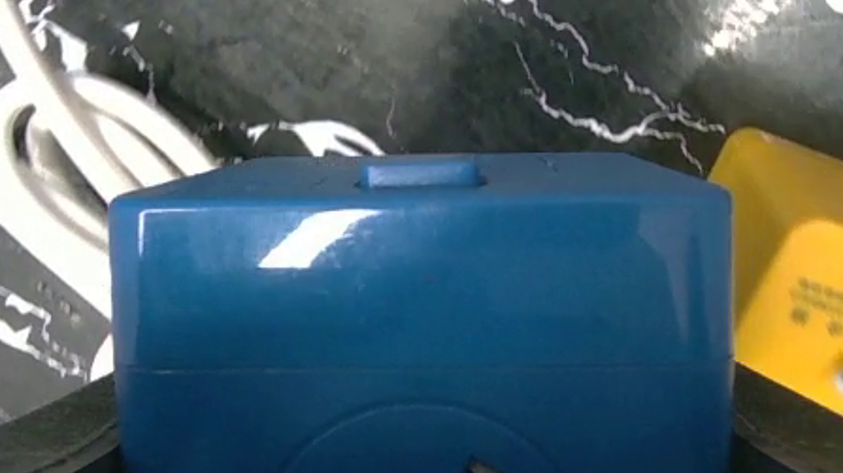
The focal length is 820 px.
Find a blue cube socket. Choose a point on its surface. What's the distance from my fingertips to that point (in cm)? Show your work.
Where the fingertips would meet: at (439, 309), depth: about 14.9 cm
Blue cube socket: at (423, 332), depth: about 7.9 cm
Ahead = object depth - fingertip depth = 7.9 - 14.9 = -7.0 cm
Right of the fingertips: about -0.1 cm
Down from the fingertips: about -0.7 cm
Total distance = sqrt(ahead^2 + right^2 + down^2) = sqrt((-7.0)^2 + (-0.1)^2 + (-0.7)^2) = 7.0 cm
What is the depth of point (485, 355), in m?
0.079
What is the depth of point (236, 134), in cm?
20.5
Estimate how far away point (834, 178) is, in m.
0.165
